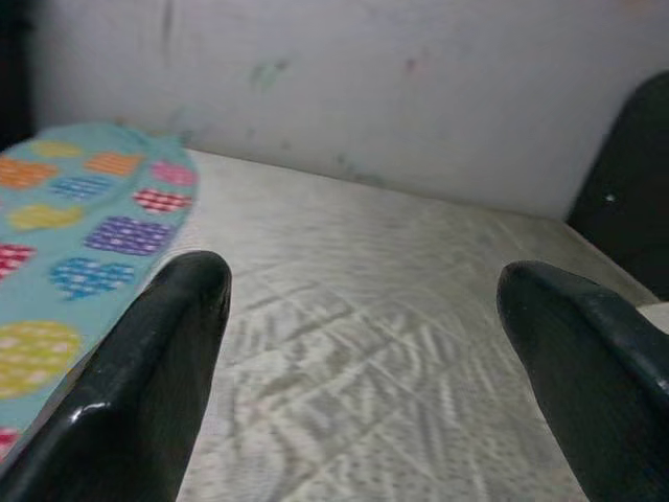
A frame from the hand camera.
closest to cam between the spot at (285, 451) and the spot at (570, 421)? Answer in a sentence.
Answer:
Looking at the spot at (285, 451) and the spot at (570, 421), what sits nearer the lens is the spot at (570, 421).
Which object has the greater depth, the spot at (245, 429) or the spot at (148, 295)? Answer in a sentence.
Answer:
Of the spot at (245, 429) and the spot at (148, 295), the one with the larger depth is the spot at (245, 429).
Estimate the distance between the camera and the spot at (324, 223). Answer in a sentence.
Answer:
The spot at (324, 223) appears at a camera distance of 110.9 centimetres.
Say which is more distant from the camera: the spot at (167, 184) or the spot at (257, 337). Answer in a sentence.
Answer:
Out of the spot at (167, 184) and the spot at (257, 337), the one further from the camera is the spot at (167, 184).
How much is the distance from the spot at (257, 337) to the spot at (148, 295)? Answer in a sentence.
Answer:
The spot at (257, 337) and the spot at (148, 295) are 61.7 centimetres apart.
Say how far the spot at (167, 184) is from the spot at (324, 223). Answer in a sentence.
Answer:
The distance from the spot at (167, 184) to the spot at (324, 223) is 41.4 centimetres.
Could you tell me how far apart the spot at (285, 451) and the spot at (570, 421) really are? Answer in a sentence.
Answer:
The segment joining the spot at (285, 451) and the spot at (570, 421) has a length of 49.6 centimetres.
